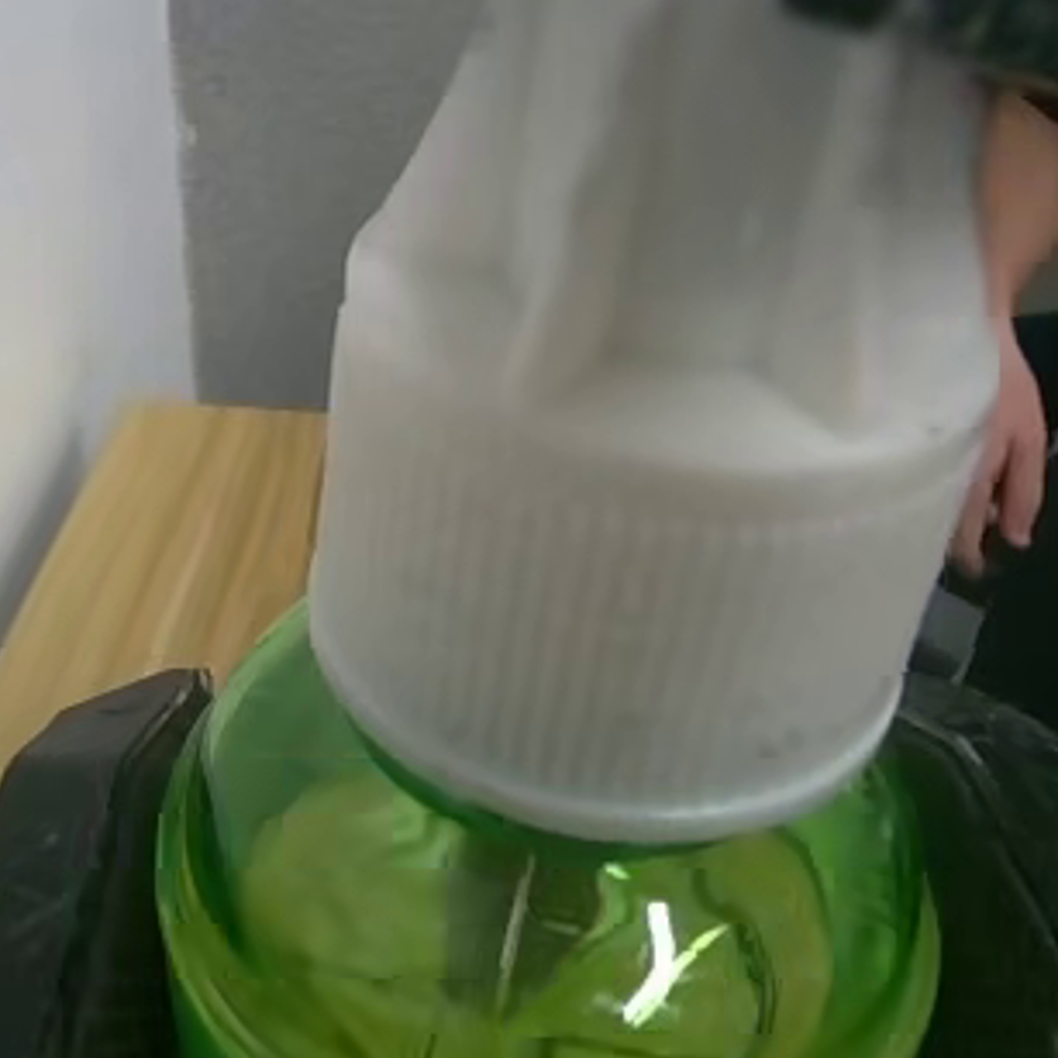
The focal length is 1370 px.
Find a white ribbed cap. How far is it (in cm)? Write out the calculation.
Pixel: (663, 370)
Edges: (387, 204), (986, 399)
Size in pixels = sqrt((986 - 387)**2 + (399 - 204)**2) = 630 px
Actual size ~ 2.6 cm
Depth = focal length * actual size / size in pixels = 1370 * 2.6 / 630 = 5.7 cm
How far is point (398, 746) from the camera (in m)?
0.062
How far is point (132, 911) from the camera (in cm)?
6.8
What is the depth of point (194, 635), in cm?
44.5
